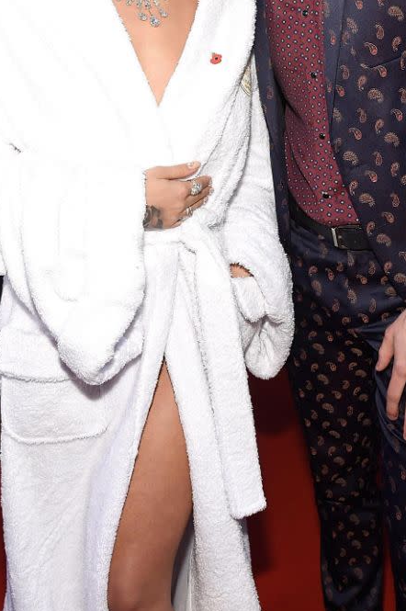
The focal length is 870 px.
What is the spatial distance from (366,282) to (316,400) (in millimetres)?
362

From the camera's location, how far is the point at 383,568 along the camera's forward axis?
7.04 ft

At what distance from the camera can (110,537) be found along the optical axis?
155cm

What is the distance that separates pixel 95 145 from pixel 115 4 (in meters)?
0.30

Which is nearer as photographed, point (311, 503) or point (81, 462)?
point (81, 462)

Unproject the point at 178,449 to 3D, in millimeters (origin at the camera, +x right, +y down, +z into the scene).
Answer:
(-42, 253, 1594)

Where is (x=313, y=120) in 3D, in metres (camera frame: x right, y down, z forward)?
(0.21, -0.35, 1.61)

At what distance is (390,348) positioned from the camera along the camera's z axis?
162 centimetres

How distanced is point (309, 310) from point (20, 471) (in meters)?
0.65

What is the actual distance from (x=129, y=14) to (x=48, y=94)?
0.79 feet

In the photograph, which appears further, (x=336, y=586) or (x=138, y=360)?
(x=336, y=586)

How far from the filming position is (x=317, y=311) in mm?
1806

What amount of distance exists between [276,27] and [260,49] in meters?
0.05

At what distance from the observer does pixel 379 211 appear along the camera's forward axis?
1.55 metres

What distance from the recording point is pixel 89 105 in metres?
1.42

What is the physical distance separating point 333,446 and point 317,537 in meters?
0.86

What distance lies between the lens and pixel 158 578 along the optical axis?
63.2 inches

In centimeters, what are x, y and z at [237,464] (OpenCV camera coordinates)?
(6, 28, 160)

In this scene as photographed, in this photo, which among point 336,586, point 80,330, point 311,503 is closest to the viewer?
point 80,330

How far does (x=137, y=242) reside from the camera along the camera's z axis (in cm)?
139

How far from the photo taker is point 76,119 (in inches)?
55.9

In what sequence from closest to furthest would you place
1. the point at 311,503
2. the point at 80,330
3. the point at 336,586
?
1. the point at 80,330
2. the point at 336,586
3. the point at 311,503
